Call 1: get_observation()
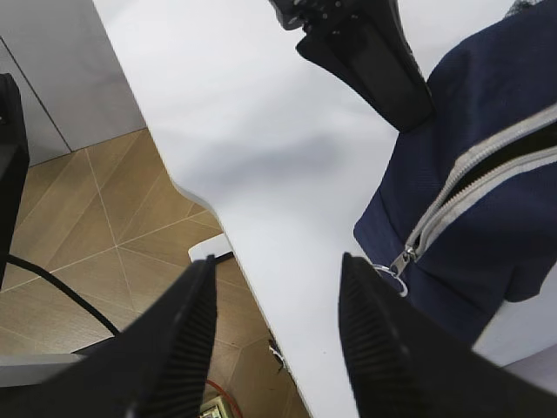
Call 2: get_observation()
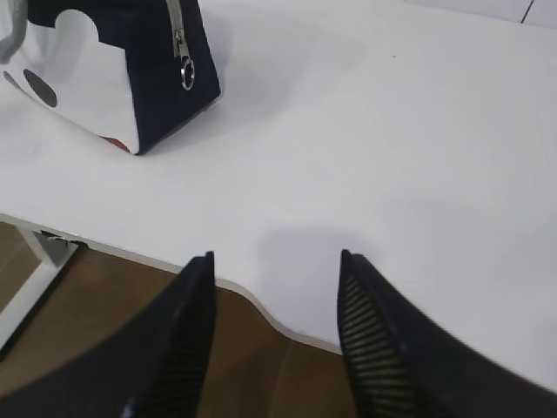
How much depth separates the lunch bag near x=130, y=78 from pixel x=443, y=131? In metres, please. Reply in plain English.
About 0.107 metres.
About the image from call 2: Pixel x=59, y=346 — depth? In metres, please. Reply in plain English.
1.067 metres.
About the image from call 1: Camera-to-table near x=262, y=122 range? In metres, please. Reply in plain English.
That's 0.452 metres.
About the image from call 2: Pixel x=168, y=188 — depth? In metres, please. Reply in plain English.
I'd estimate 0.420 metres.
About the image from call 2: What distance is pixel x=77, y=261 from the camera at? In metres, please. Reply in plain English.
Close to 1.224 metres.
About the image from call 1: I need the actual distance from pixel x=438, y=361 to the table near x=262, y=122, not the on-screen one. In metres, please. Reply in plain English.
roughly 0.397 metres
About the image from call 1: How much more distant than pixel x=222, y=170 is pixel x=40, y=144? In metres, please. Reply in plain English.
0.912 metres farther.
